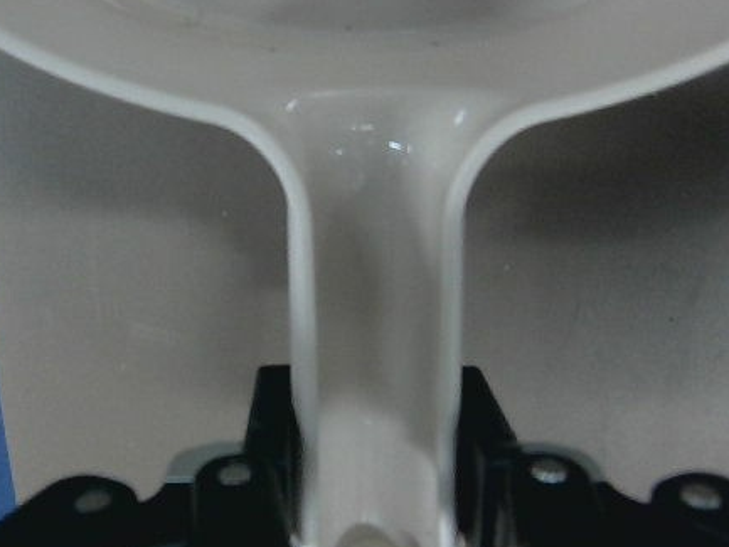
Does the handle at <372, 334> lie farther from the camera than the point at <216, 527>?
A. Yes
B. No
A
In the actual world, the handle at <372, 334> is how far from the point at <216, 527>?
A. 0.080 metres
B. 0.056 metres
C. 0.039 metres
A
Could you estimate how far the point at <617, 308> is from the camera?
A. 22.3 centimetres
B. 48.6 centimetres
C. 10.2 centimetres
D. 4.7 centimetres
A
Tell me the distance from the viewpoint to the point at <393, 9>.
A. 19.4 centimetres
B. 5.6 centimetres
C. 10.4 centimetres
A
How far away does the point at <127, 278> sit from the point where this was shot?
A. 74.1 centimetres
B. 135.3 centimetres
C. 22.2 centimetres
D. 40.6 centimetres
C
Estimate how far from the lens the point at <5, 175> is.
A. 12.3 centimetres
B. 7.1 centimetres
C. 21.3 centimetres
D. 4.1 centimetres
C
